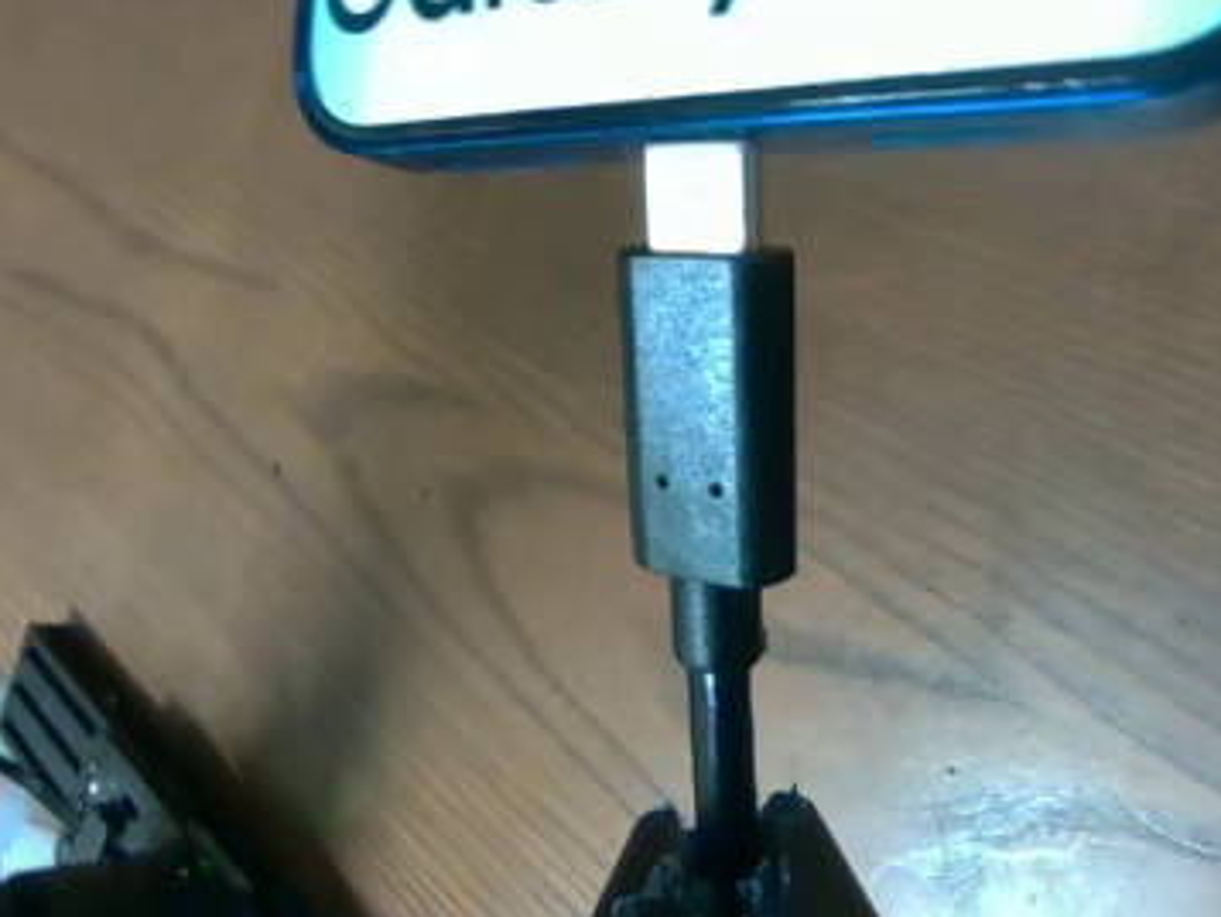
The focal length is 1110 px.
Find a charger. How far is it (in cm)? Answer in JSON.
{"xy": [709, 443], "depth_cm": 8.5}
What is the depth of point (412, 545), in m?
0.411
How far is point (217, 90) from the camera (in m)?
0.530
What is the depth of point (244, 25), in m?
0.522
